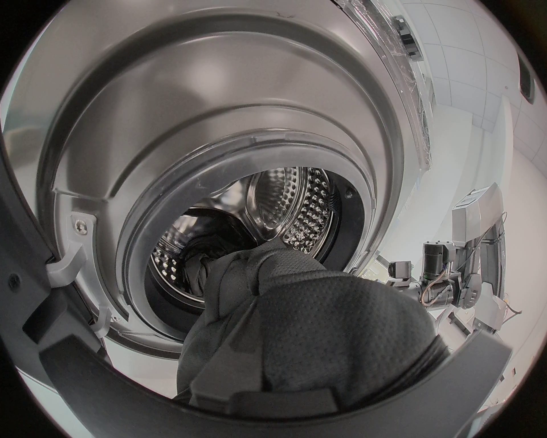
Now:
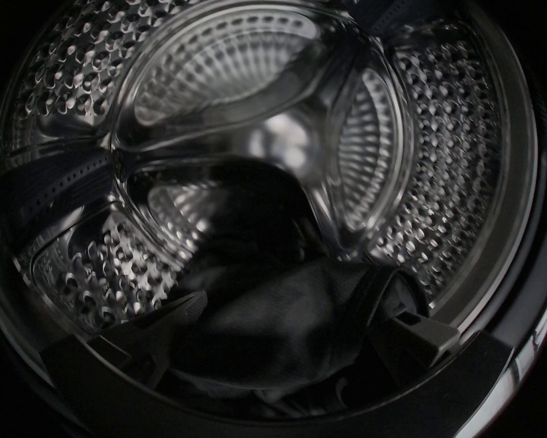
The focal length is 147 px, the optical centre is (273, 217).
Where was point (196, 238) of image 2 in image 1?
[185, 240]
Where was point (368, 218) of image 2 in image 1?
[280, 221]
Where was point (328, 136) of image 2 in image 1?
[251, 189]
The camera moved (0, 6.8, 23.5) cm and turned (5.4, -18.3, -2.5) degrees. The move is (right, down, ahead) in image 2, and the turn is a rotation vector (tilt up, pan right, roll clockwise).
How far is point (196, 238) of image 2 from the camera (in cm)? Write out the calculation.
Match in image 1: (185, 240)
Lens distortion: too large to triangulate
Depth by eye ≈ 23.3 cm
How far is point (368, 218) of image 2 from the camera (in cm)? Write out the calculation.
Match in image 1: (280, 221)
Lens distortion: too large to triangulate
Depth by eye ≈ 26.9 cm
